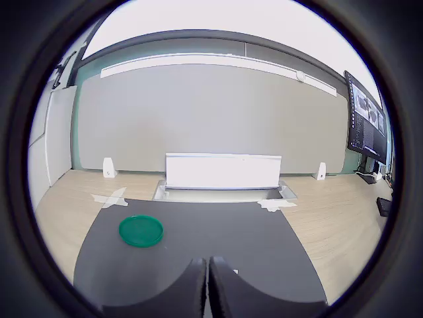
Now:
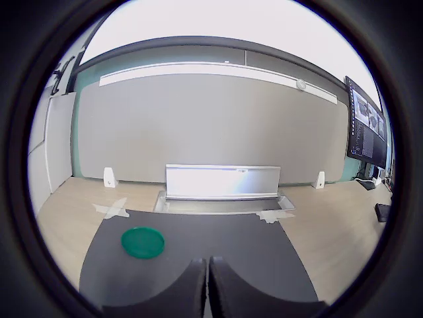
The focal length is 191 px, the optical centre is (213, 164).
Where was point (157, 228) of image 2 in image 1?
[156, 217]
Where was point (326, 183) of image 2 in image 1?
[327, 174]
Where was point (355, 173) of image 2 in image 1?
[356, 166]
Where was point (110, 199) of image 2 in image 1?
[109, 189]
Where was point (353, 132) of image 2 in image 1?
[353, 125]
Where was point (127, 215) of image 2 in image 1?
[126, 204]
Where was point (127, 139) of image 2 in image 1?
[128, 128]
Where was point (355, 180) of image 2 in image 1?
[356, 174]
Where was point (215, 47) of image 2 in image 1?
[215, 39]
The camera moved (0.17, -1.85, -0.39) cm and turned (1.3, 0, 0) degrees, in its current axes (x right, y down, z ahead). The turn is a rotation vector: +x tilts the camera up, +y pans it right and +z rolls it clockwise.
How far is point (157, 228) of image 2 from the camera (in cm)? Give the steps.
Same point in image 1: (156, 217)
Lens distortion: too large to triangulate
Estimated depth: about 33.6 cm
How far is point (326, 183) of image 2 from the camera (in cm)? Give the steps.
Same point in image 1: (327, 174)
Lens distortion: too large to triangulate
Estimated depth: about 58.4 cm
